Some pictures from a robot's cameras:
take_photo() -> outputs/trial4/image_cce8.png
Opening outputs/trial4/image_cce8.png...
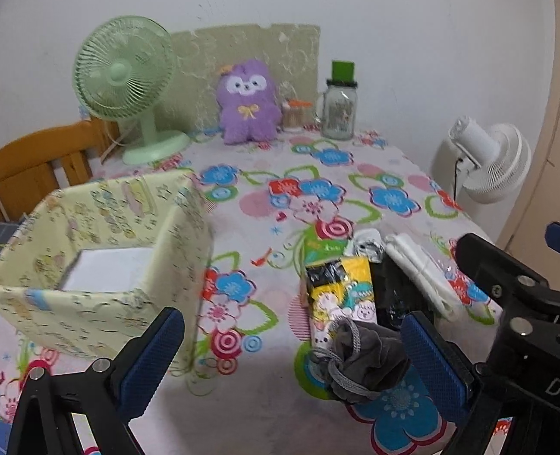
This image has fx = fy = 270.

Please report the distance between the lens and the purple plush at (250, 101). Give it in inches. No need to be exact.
21
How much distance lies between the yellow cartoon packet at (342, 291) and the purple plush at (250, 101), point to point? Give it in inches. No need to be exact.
19
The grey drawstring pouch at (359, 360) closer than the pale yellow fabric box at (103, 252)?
Yes
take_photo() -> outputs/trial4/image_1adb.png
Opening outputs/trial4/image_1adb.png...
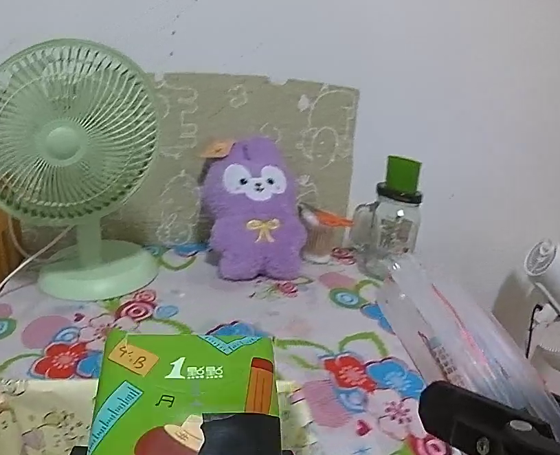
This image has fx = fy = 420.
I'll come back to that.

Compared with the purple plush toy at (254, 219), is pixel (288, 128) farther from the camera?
Yes
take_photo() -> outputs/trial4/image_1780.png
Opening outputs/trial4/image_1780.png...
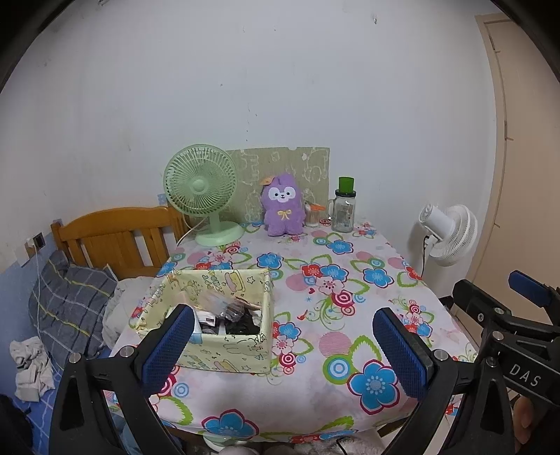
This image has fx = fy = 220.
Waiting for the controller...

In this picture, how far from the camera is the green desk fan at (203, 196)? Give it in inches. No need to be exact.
22
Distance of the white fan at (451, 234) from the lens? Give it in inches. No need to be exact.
27
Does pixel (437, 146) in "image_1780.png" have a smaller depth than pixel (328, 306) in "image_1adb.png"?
No
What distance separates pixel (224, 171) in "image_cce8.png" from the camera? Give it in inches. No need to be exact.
18
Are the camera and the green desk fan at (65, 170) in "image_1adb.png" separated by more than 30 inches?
No
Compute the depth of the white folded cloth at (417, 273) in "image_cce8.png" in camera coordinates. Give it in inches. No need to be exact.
7
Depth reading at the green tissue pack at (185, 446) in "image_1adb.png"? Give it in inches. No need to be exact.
4
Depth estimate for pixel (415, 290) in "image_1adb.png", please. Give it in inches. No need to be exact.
6
